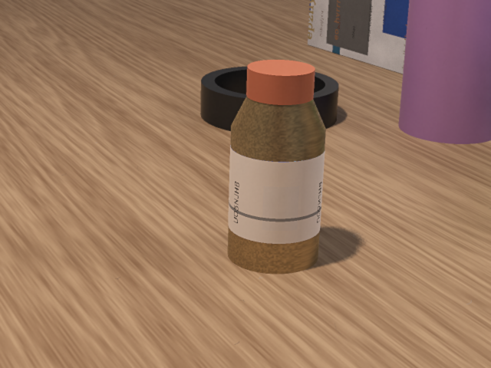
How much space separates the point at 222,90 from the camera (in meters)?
0.664

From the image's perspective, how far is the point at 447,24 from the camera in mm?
625

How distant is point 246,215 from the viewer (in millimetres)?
450

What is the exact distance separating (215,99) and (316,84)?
0.085m

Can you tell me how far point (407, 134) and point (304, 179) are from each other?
238 mm

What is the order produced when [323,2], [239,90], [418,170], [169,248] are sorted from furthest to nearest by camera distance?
[323,2] → [239,90] → [418,170] → [169,248]

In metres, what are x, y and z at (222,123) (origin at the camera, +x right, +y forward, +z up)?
(-0.015, 0.662, 0.040)

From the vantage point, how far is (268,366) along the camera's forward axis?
37.8 cm

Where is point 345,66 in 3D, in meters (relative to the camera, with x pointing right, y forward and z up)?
(0.084, 0.843, 0.099)

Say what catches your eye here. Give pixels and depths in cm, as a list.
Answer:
- bottle (276,170): 43.8 cm

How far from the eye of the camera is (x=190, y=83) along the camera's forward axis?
2.531 feet

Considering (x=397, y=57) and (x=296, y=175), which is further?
(x=397, y=57)

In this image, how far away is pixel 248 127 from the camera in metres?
0.439

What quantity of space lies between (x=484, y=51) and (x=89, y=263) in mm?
303

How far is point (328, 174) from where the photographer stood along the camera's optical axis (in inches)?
23.04

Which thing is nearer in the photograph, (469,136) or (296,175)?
(296,175)

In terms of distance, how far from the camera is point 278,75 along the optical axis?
0.430 meters

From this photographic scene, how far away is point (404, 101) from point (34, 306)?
13.01 inches
